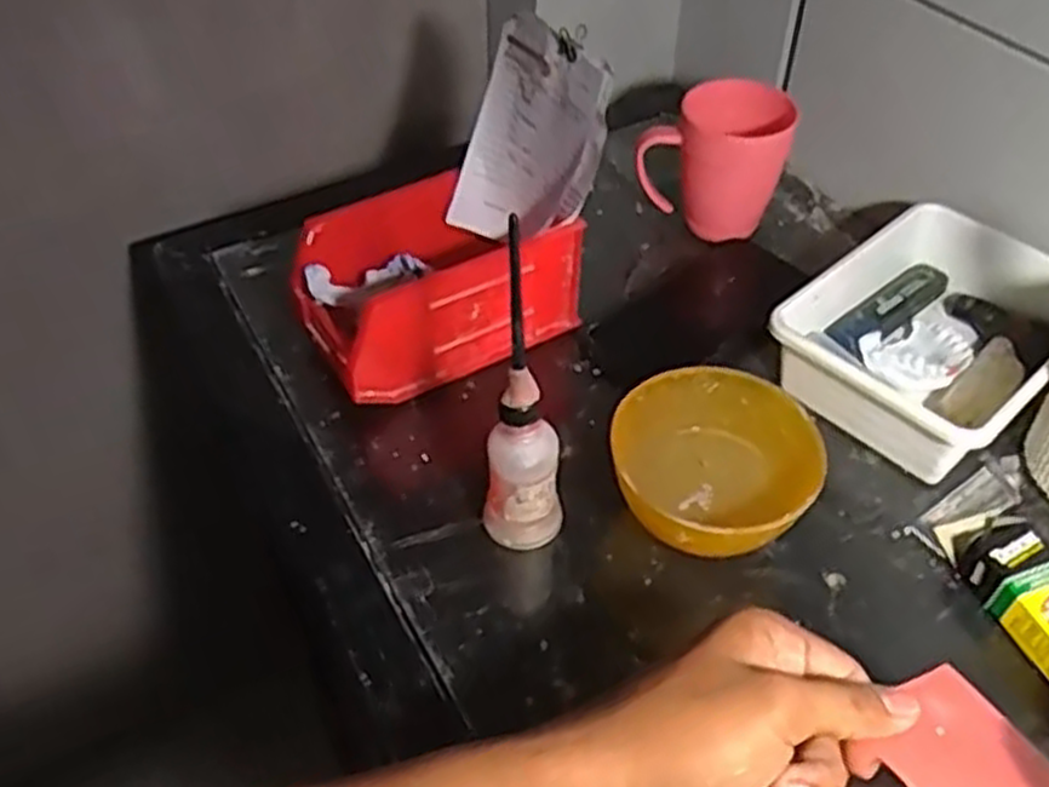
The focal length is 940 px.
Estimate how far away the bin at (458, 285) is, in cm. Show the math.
Edge pixels: (301, 320), (585, 222)
Real span ≈ 20.0 cm
Span in the image = √((585 − 301)² + (320 − 222)²) = 300 px
Distance from the camera = focal length × real span / span in the image = 940 × 20.0 / 300 = 62.7 cm
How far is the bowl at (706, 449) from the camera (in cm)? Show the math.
Edge pixels: (613, 462), (828, 462)
Real span ≈ 12.0 cm
Span in the image = 828 − 613 = 215 px
Distance from the camera = focal length × real span / span in the image = 940 × 12.0 / 215 = 52.5 cm
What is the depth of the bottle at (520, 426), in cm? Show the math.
Edge pixels: (516, 216), (516, 550)
Real span ≈ 17.1 cm
Span in the image = 550 − 216 = 334 px
Distance from the camera = focal length × real span / span in the image = 940 × 17.1 / 334 = 48.1 cm
